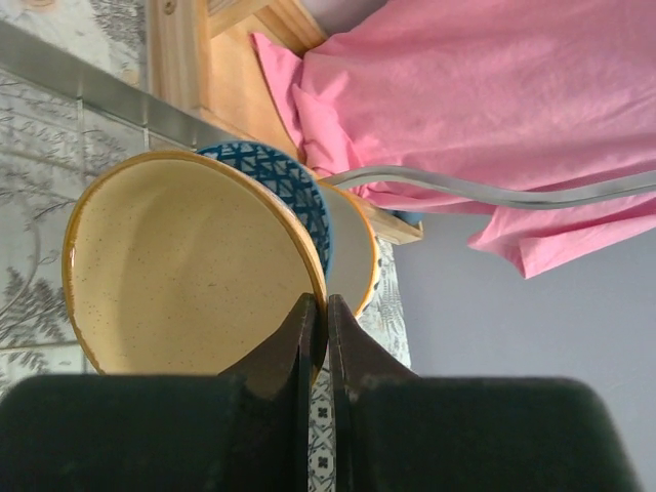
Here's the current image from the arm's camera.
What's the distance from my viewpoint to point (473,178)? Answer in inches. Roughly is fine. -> 19
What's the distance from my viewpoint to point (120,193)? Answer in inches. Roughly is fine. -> 6
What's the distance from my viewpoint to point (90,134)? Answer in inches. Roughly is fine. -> 10
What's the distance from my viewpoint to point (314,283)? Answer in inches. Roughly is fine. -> 5
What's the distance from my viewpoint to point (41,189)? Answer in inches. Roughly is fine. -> 9
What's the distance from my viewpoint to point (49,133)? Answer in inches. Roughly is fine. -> 9
